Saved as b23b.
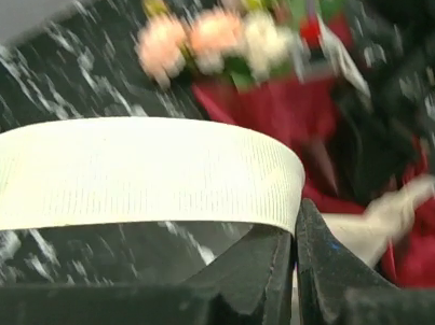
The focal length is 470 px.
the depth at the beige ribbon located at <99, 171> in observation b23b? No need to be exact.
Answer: about 4 inches
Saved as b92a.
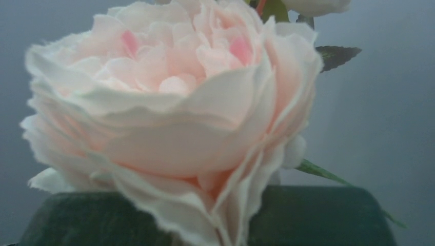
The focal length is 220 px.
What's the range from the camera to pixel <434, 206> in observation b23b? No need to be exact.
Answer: about 17 inches
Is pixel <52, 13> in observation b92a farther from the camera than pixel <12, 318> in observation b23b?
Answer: yes
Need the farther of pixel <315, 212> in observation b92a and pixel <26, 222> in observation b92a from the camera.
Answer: pixel <26, 222> in observation b92a
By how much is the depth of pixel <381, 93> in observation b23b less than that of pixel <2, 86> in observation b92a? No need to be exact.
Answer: 3 inches
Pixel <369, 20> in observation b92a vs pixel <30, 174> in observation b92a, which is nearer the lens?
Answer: pixel <369, 20> in observation b92a
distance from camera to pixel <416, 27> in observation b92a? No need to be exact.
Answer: about 17 inches
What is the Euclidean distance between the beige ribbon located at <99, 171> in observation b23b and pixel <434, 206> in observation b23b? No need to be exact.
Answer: about 16 inches
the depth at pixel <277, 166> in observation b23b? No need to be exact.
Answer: about 4 inches
